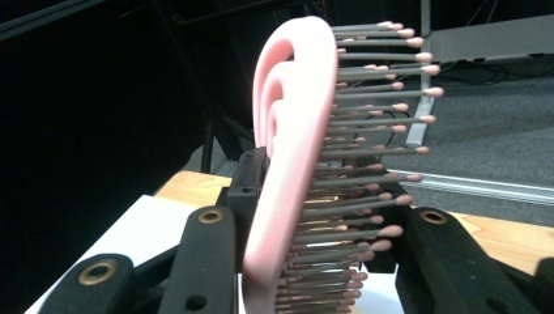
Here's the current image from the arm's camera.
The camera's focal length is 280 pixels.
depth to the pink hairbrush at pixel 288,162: 57 mm
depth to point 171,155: 1415 mm
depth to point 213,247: 62 mm
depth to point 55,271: 985 mm
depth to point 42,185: 935 mm
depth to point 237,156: 1631 mm
